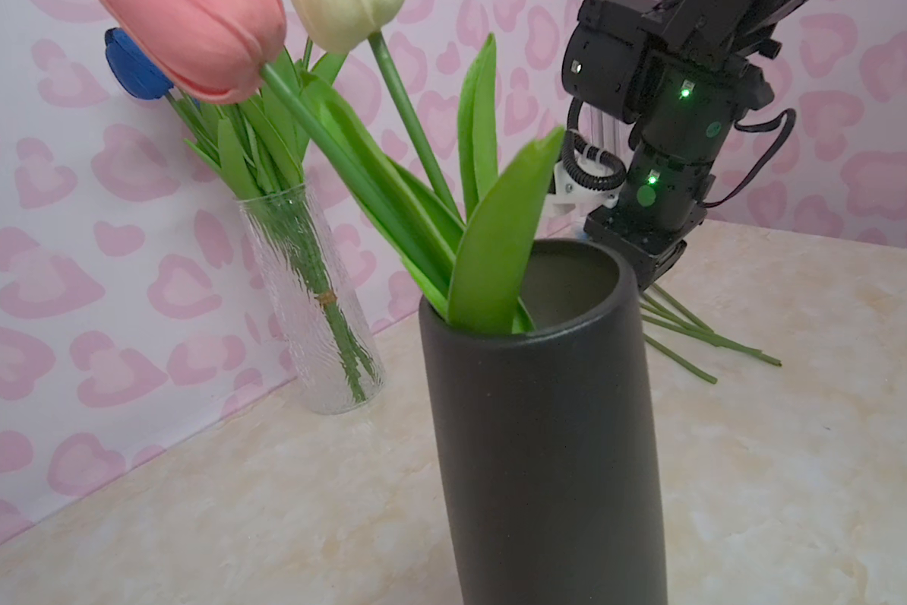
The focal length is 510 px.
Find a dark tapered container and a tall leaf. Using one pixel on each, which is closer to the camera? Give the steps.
Dark tapered container: pixel (541, 400), depth ≈ 14.1 cm
Tall leaf: pixel (500, 229), depth ≈ 11.9 cm
Compare the depths: 11.9 < 14.1
Answer: tall leaf
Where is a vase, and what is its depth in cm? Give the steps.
Location: (308, 283)
Opposite edges: (281, 192), (349, 409)
Size in the image = √((349 − 281)² + (409 − 192)²) = 227 px
True size ≈ 19.5 cm
Depth = focal length × true size / size in the image = 510 × 19.5 / 227 = 43.8 cm
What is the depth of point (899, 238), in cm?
60.7
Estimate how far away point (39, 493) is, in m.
0.477
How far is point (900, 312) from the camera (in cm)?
46.7
